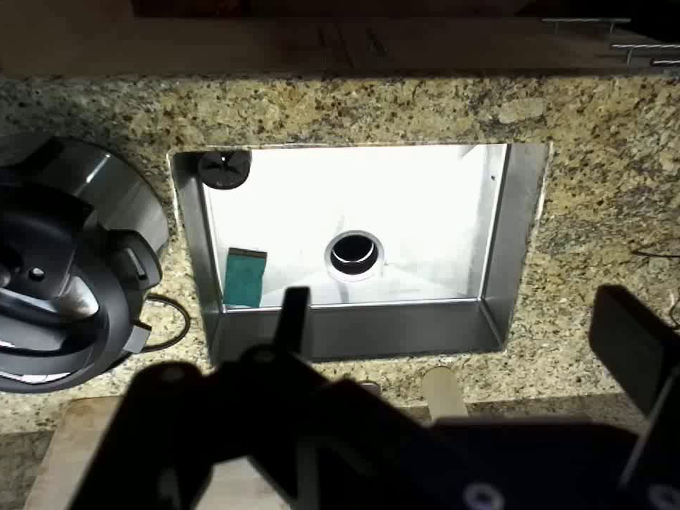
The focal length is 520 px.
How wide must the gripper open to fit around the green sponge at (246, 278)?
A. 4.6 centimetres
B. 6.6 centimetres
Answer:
B. 6.6 centimetres
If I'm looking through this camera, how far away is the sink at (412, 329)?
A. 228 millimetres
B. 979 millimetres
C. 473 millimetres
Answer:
B. 979 millimetres
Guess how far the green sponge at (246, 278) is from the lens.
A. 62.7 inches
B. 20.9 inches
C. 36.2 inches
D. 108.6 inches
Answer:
C. 36.2 inches
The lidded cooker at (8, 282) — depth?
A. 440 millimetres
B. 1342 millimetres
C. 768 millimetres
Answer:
A. 440 millimetres
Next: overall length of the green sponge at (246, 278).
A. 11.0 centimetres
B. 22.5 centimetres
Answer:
A. 11.0 centimetres
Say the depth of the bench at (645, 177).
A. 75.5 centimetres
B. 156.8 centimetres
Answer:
A. 75.5 centimetres
